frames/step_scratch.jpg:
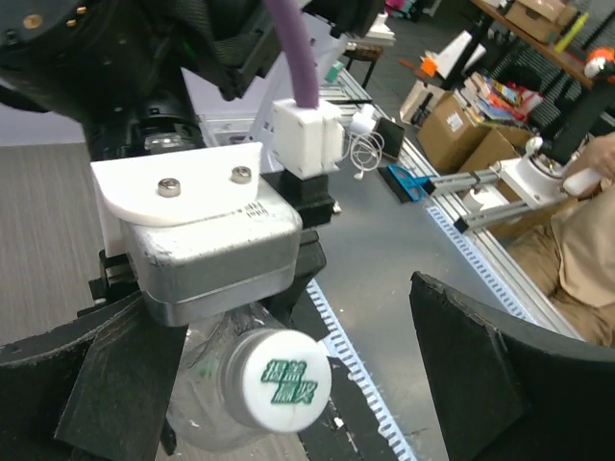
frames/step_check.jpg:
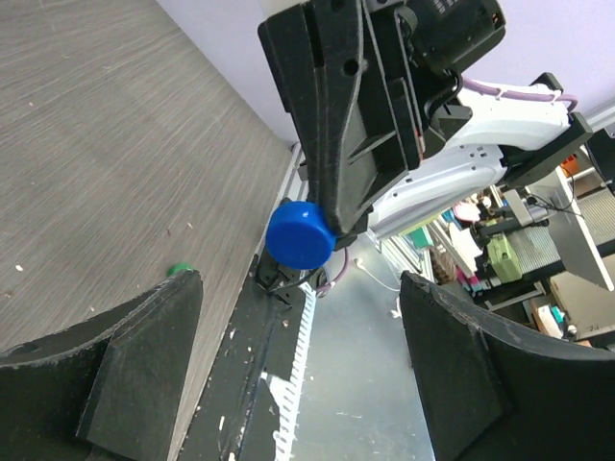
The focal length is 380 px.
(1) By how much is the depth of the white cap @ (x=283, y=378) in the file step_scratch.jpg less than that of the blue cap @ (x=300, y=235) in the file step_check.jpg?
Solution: 4.5 centimetres
